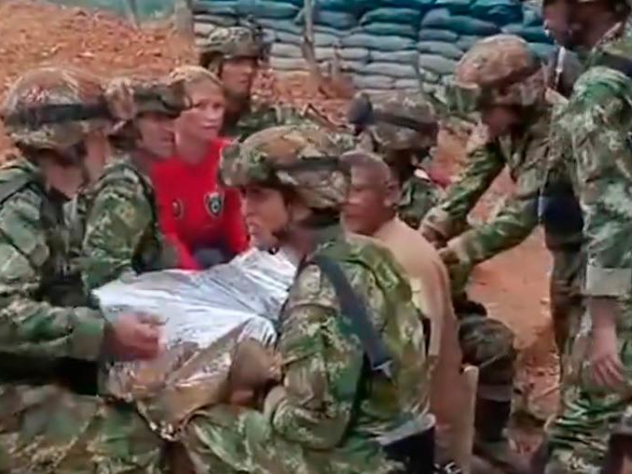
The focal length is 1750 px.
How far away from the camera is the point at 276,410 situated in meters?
4.30

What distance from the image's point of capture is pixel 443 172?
9735 mm

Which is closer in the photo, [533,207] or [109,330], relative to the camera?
[109,330]

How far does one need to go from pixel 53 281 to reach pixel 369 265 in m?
1.08

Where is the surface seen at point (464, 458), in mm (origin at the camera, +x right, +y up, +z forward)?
(446, -667, 5282)

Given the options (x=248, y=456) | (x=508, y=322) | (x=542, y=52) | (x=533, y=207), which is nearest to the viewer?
(x=248, y=456)

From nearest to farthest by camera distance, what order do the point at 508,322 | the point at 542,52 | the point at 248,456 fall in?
the point at 248,456 < the point at 508,322 < the point at 542,52

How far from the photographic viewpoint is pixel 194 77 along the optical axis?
6011 mm

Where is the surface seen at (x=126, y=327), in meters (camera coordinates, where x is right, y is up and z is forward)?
(-0.51, -0.24, 4.74)

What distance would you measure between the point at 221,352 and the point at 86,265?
0.60 meters

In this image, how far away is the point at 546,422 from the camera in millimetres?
5915

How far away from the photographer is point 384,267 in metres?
4.26

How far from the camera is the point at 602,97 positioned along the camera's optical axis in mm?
4653

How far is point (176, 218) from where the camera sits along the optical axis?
6.07m

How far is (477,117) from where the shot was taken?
640 centimetres

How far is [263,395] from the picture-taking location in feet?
15.3

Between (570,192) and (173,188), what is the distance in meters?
1.43

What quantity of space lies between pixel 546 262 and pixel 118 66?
13.3 feet

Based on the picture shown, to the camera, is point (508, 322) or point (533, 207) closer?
point (533, 207)

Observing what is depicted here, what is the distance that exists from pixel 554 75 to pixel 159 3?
550 cm

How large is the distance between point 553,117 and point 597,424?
944 millimetres

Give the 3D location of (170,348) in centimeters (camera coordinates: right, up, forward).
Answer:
(-41, -31, 494)

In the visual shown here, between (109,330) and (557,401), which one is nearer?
(109,330)
